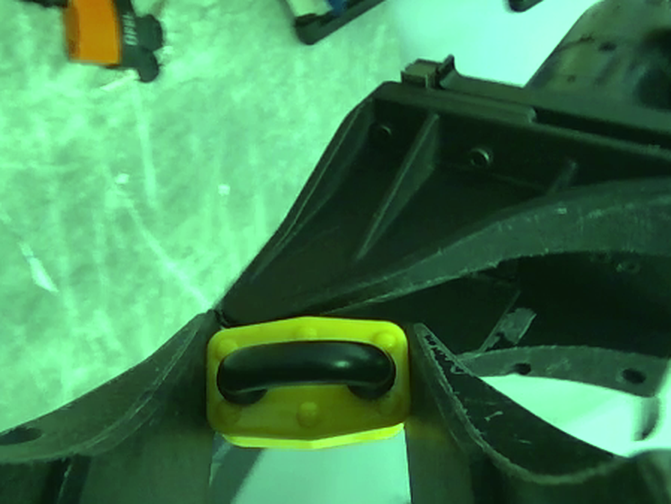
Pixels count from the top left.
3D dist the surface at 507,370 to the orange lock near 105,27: 31 cm
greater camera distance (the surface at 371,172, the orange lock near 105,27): the orange lock near 105,27
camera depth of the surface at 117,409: 9 cm
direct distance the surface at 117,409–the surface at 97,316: 32 cm
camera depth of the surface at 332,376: 12 cm
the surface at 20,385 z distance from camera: 34 cm
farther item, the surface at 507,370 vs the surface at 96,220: the surface at 96,220
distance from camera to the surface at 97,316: 39 cm
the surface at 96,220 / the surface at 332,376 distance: 31 cm
